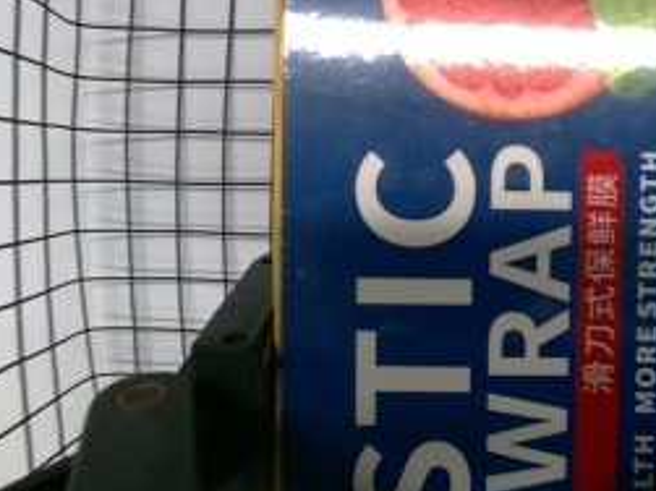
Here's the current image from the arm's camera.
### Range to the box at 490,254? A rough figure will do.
6cm

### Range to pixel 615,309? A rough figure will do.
6cm

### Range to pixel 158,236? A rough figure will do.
17cm

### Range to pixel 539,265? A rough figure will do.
6cm

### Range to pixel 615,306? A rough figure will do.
6cm

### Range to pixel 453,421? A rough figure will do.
6cm

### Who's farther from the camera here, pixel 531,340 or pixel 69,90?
pixel 69,90

